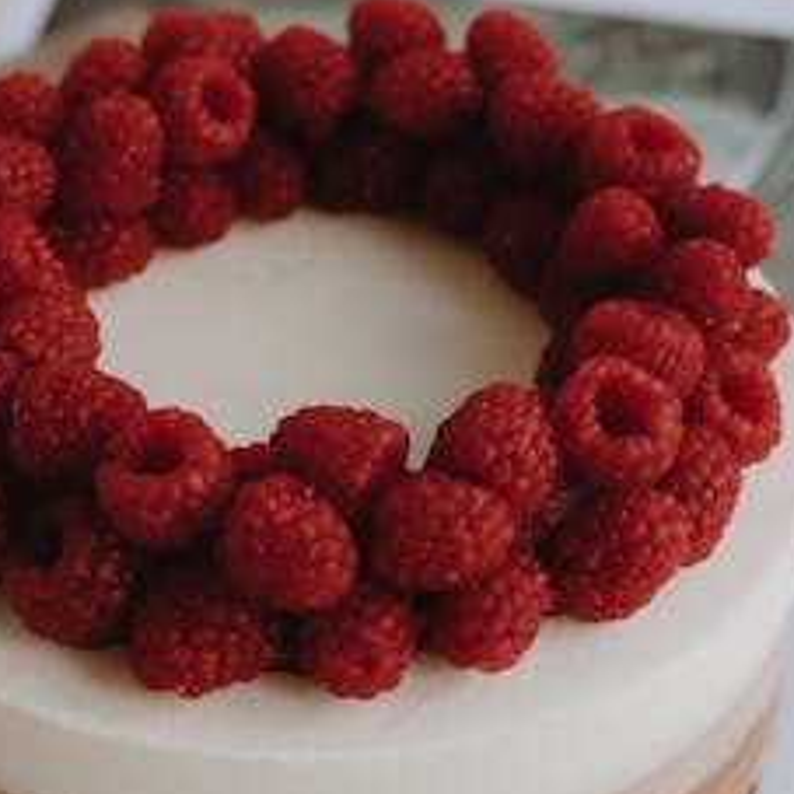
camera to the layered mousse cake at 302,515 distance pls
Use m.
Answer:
About 0.661 m from the camera.
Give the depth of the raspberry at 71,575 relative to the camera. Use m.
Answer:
0.671 m from the camera.
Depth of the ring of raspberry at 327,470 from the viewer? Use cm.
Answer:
I'd say 67.3 cm.
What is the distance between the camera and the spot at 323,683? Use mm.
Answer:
Approximately 675 mm.
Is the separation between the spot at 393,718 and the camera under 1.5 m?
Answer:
Yep
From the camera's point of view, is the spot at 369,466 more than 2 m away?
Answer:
Nope
